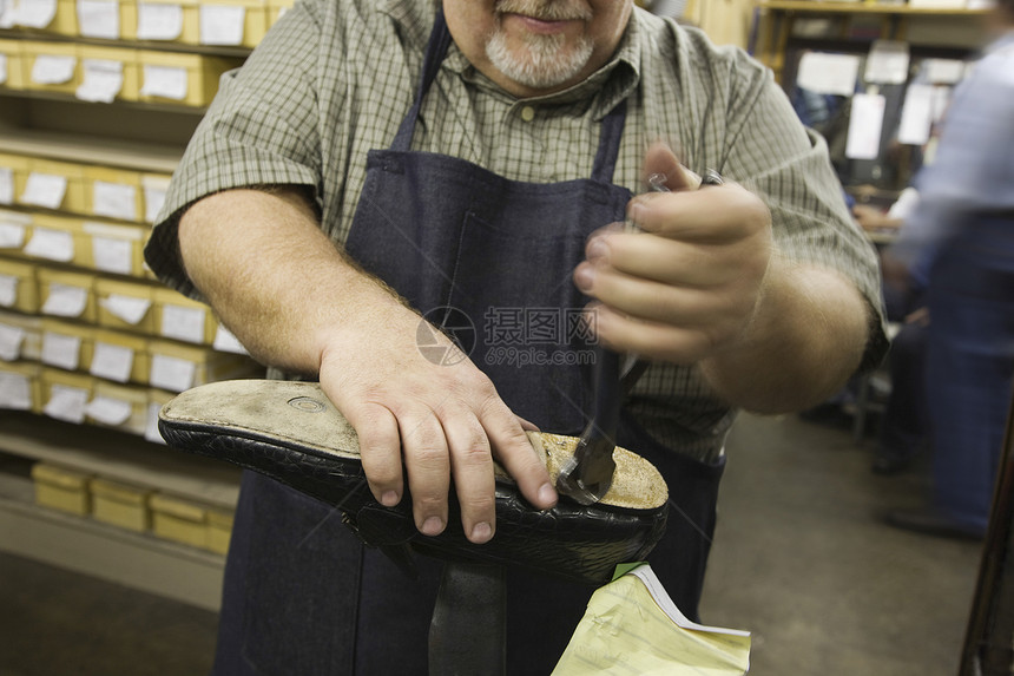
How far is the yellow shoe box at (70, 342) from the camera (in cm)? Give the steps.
Edge pixels: (40, 345), (93, 345)
Real span ≈ 15.0 cm
Apparent span = 93 − 40 = 53 px
Focal length ≈ 780 px
Distance = focal length × real span / apparent span = 780 × 15.0 / 53 = 220.8 cm
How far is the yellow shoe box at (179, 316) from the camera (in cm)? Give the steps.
Edge pixels: (154, 317), (212, 317)
Real span ≈ 15.0 cm
Apparent span = 212 − 154 = 58 px
Distance = focal length × real span / apparent span = 780 × 15.0 / 58 = 201.7 cm
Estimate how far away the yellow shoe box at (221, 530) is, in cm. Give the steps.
Edge pixels: (221, 511), (214, 553)
Real span ≈ 12.1 cm
Apparent span = √((221 − 214)² + (553 − 511)²) = 43 px
Distance = focal length × real span / apparent span = 780 × 12.1 / 43 = 219.5 cm
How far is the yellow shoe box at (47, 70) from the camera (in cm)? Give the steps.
Edge pixels: (23, 68), (79, 68)
Real span ≈ 14.4 cm
Apparent span = 79 − 23 = 56 px
Distance = focal length × real span / apparent span = 780 × 14.4 / 56 = 200.6 cm
